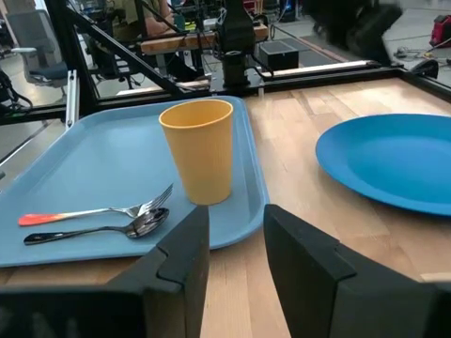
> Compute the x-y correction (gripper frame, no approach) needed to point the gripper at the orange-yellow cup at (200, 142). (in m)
Left 0.022m; down 0.028m.
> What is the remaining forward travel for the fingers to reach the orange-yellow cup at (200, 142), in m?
0.205m.
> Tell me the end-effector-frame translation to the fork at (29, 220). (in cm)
Left 23.5cm; down 13.4cm; forward 23.0cm.
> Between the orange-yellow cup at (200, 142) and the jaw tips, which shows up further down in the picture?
The jaw tips.
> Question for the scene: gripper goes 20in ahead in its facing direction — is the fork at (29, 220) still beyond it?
No.
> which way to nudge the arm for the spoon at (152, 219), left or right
Left.
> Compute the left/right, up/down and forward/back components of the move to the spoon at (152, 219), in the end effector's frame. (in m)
Left 0.074m; down 0.109m; forward 0.192m.
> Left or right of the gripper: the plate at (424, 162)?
Right.
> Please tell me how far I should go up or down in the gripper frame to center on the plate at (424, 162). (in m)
Down 0.070m.
